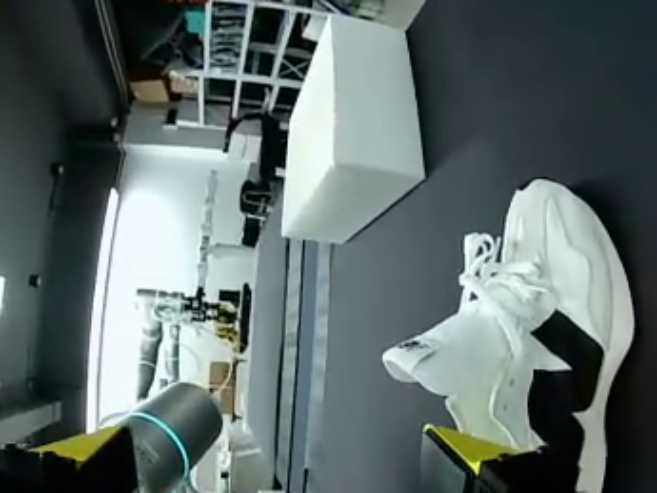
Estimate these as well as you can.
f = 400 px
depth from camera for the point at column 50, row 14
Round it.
That's 2.7 m.

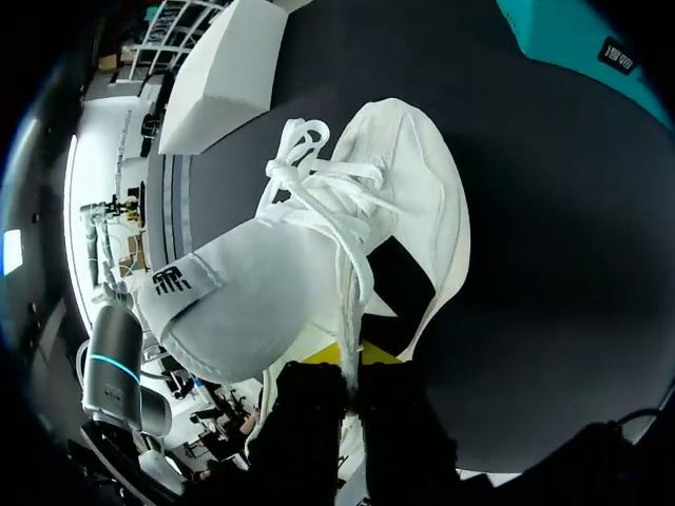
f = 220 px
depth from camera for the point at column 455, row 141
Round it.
That's 0.2 m.

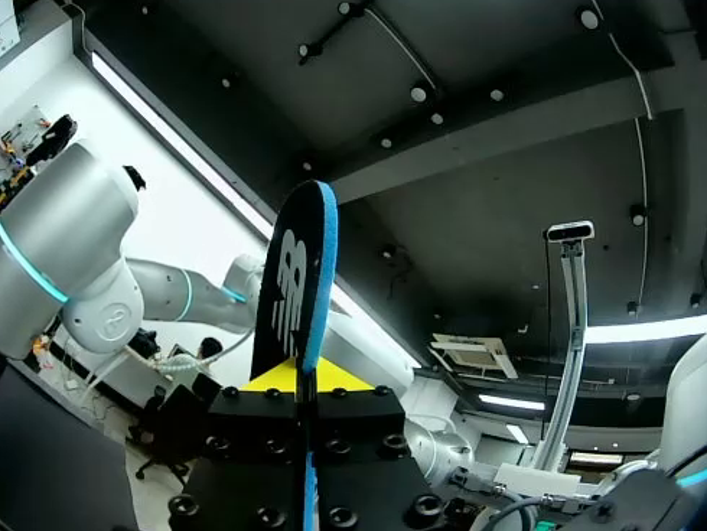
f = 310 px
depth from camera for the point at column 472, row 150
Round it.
That's 1.9 m.

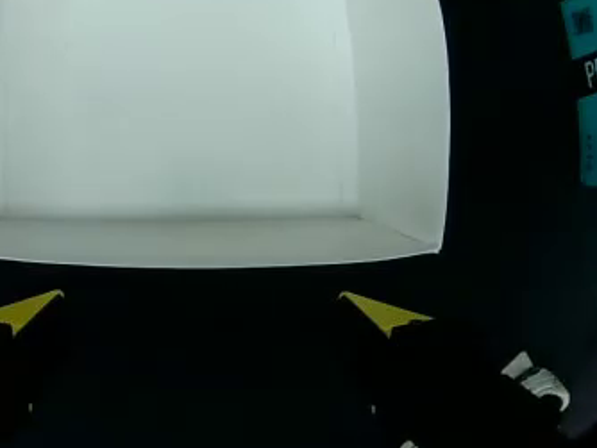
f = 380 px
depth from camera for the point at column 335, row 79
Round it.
That's 0.3 m.

